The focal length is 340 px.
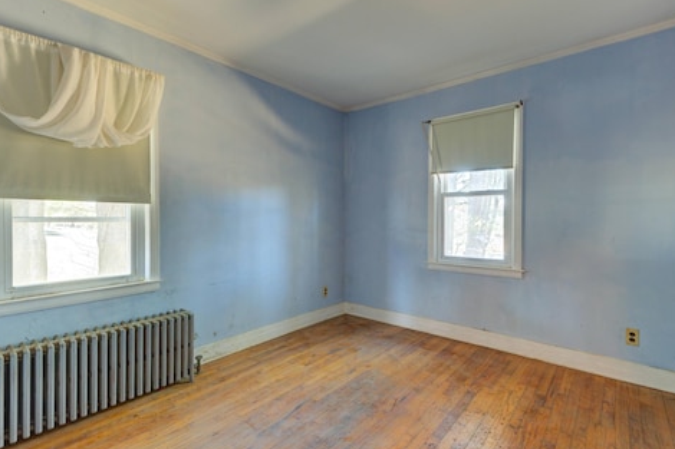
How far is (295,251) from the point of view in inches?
150

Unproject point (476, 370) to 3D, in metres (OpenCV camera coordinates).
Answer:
(1.15, 1.21, 2.74)

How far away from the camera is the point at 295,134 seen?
376cm

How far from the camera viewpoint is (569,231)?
2763mm

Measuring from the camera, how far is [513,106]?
118 inches

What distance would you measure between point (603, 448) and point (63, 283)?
11.1 feet

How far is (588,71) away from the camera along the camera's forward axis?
2.67m

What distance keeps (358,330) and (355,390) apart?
128 centimetres

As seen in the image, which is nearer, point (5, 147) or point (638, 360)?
point (5, 147)

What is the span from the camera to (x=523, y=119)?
2968 millimetres

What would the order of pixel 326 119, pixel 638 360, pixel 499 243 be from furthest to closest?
pixel 326 119 → pixel 499 243 → pixel 638 360

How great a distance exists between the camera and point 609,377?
255 cm

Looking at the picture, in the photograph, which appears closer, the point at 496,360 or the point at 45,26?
the point at 45,26

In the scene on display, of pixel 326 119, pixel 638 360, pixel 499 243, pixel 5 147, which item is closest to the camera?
pixel 5 147

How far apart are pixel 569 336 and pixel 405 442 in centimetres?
181

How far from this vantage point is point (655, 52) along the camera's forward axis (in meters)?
2.39

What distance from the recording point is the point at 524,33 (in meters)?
2.54

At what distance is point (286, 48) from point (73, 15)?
4.67ft

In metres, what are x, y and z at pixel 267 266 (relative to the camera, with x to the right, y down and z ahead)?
(-0.71, 0.43, 3.51)

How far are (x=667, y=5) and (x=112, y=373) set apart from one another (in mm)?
4387

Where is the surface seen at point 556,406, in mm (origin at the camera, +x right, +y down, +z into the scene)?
(1472, 1222, 2199)

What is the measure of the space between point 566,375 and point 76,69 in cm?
408

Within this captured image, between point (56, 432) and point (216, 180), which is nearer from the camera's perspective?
point (56, 432)
